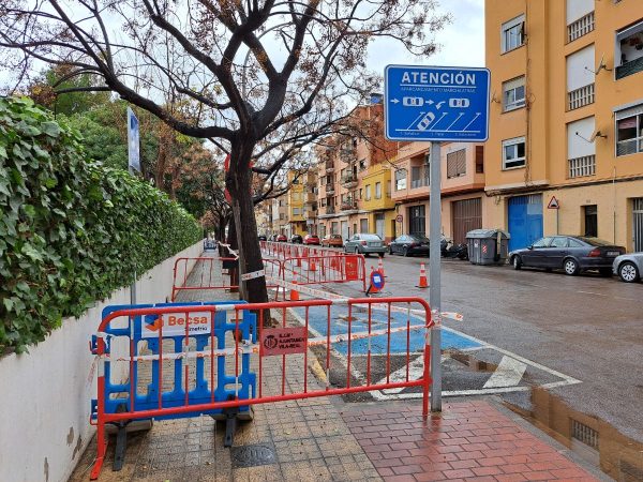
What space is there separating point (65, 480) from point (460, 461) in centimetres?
284

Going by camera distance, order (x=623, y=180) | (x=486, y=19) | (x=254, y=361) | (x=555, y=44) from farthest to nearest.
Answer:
1. (x=486, y=19)
2. (x=555, y=44)
3. (x=623, y=180)
4. (x=254, y=361)

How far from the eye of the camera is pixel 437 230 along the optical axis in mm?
4727

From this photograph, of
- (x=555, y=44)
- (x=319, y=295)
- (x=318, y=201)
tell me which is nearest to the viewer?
(x=319, y=295)

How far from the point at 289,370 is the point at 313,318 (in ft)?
13.3

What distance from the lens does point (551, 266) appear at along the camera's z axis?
1916 cm

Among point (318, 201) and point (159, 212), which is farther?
point (318, 201)

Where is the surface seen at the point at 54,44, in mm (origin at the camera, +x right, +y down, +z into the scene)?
(-4493, -3305, 8406)

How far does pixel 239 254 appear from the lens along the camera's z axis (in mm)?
9070

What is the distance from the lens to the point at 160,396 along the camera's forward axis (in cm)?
396

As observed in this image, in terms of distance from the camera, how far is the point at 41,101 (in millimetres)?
8930

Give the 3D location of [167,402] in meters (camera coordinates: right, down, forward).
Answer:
(-1.26, 1.32, 4.09)

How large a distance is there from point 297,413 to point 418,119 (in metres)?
3.01

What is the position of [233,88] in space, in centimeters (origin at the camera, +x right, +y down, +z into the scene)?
(-140, -241, 789)

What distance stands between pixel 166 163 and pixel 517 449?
18.7m

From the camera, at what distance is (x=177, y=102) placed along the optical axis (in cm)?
1323

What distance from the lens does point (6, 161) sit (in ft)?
8.34

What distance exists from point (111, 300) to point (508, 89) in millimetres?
26676

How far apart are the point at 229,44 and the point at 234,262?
8.91m

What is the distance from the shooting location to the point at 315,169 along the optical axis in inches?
954

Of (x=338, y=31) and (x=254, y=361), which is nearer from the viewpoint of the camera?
(x=254, y=361)

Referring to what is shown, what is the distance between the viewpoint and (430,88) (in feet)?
15.2

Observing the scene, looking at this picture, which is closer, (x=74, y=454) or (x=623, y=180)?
(x=74, y=454)
